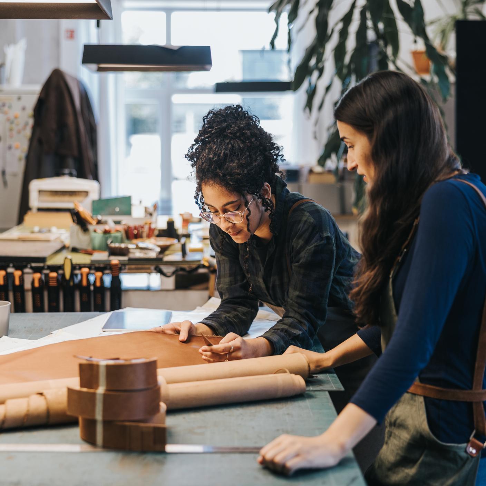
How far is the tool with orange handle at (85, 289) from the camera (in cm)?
249.4
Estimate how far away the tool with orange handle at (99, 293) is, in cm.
251.0
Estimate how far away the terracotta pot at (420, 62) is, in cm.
492.2
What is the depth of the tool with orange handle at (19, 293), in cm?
252.7
